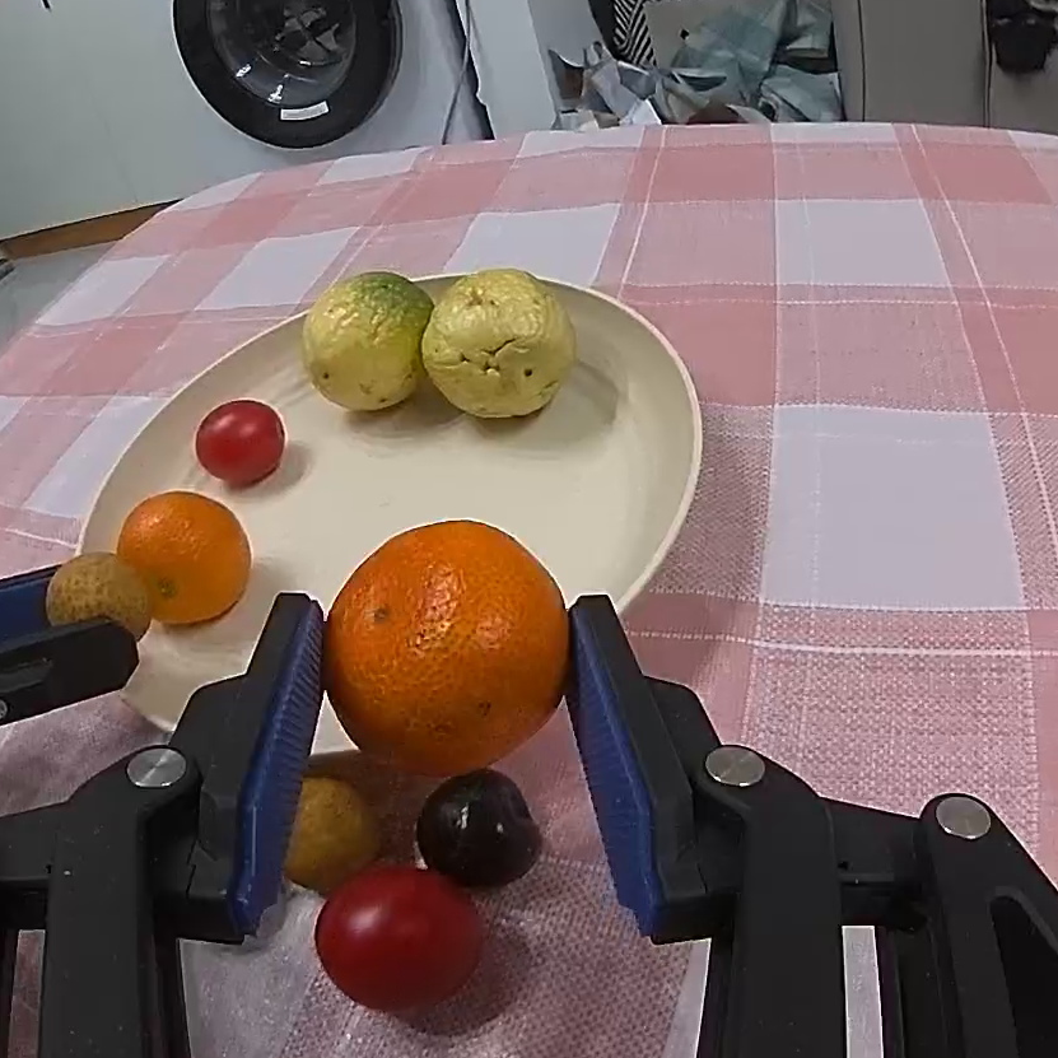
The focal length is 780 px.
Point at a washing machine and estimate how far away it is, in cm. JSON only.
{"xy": [344, 0], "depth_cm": 150.1}
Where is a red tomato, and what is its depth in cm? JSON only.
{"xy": [394, 937], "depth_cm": 12.1}
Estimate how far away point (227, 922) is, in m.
0.062
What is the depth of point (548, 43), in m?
1.521
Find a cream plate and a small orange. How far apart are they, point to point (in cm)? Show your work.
Cream plate: at (592, 483), depth ≈ 23.1 cm
Small orange: at (182, 540), depth ≈ 21.4 cm
Difference in the image plane ≈ 12.1 cm
Depth difference = 23.1 - 21.4 = 1.7 cm
Distance = √(difference in the image plane² + depth difference²) = √(12.1² + 1.7²) = 12.2 cm
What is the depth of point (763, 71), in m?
1.720
